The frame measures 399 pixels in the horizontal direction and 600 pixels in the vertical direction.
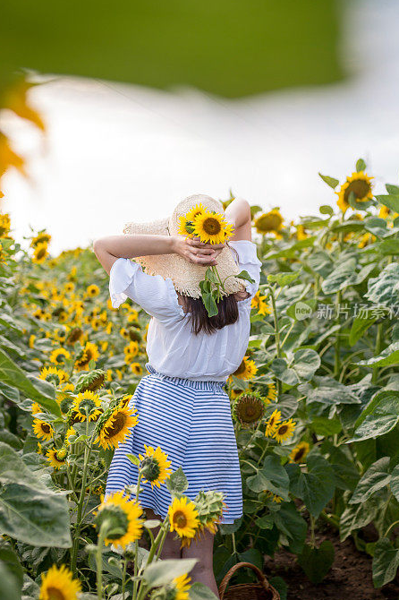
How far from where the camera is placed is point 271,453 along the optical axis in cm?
182

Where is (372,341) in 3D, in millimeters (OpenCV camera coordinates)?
(719, 173, 2504)

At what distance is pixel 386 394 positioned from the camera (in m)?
1.72

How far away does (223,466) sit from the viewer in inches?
62.8

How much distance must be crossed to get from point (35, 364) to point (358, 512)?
1.30m

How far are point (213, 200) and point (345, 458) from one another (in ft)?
3.39

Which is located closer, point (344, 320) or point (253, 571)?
point (253, 571)

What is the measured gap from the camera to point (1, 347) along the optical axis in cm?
187

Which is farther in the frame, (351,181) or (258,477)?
(351,181)

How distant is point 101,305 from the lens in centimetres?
373

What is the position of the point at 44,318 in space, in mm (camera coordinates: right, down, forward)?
(-818, 97, 3172)

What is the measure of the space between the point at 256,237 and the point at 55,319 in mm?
1171

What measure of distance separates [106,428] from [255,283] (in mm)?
684

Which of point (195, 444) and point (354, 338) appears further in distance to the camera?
point (354, 338)

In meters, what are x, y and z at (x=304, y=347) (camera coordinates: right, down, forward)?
(0.33, 0.15, 1.90)

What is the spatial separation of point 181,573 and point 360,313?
5.14ft

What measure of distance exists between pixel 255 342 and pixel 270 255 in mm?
525

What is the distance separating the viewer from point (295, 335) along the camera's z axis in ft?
7.03

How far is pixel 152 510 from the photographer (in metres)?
1.61

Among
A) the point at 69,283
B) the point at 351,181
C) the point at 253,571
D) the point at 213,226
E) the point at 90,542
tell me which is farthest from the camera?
the point at 69,283

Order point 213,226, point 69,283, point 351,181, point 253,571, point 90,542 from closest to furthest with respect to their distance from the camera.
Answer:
point 90,542, point 213,226, point 253,571, point 351,181, point 69,283

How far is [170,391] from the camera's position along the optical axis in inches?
63.7

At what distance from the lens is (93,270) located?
542cm
